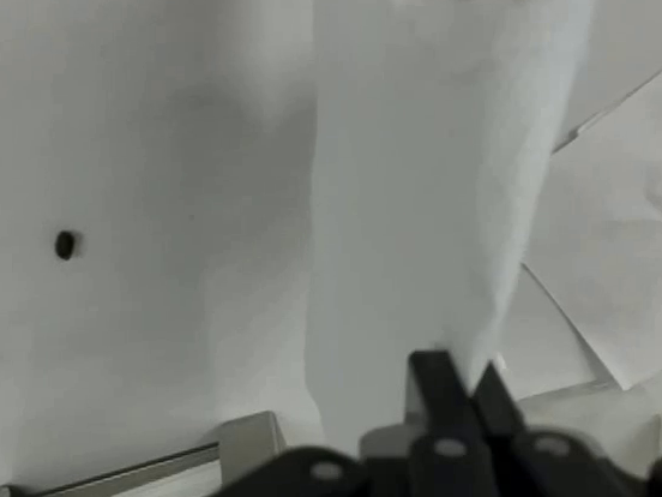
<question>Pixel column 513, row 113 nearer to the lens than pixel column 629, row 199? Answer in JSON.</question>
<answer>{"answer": true}</answer>
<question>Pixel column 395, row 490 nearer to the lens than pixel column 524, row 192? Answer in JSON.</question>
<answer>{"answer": true}</answer>
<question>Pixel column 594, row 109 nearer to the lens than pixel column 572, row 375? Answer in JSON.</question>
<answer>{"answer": true}</answer>
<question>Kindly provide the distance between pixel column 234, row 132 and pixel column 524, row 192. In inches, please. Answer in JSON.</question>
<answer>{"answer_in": 6.0}</answer>
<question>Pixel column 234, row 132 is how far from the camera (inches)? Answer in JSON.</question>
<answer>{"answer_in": 11.4}</answer>
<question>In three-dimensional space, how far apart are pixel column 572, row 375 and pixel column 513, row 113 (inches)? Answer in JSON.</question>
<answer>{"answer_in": 9.7}</answer>
